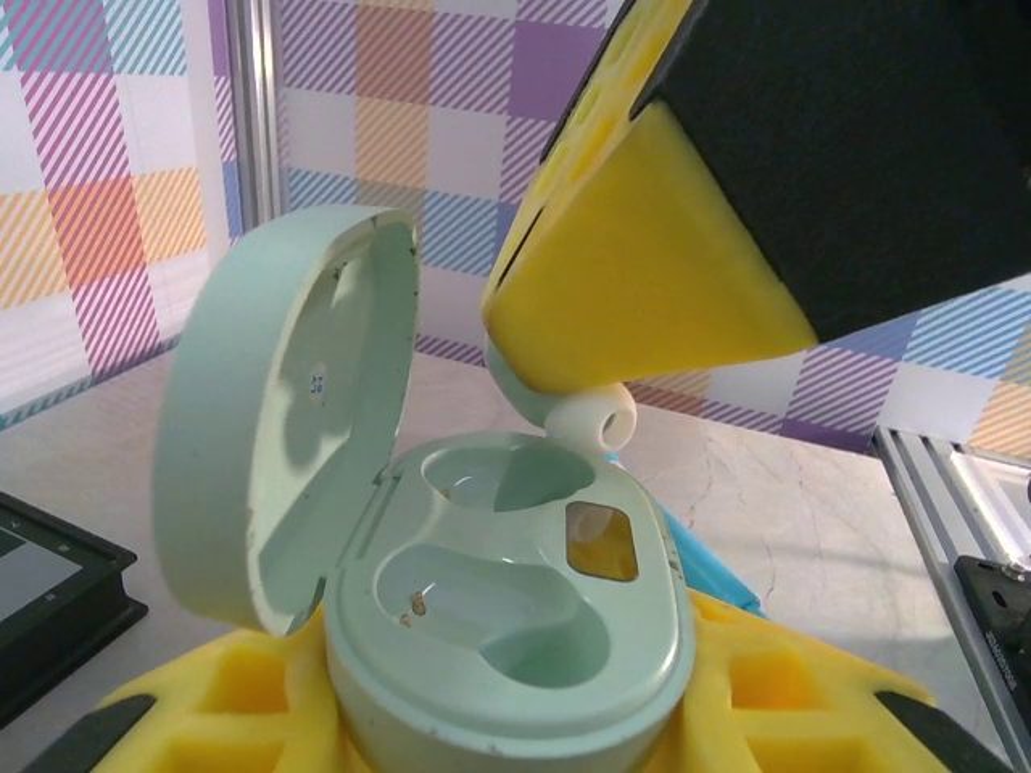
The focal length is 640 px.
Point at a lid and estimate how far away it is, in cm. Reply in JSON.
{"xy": [252, 454], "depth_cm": 6.2}
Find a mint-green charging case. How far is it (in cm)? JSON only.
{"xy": [480, 653], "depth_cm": 7.3}
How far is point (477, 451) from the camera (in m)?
0.10
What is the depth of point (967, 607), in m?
0.43
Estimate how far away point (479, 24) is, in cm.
62.8
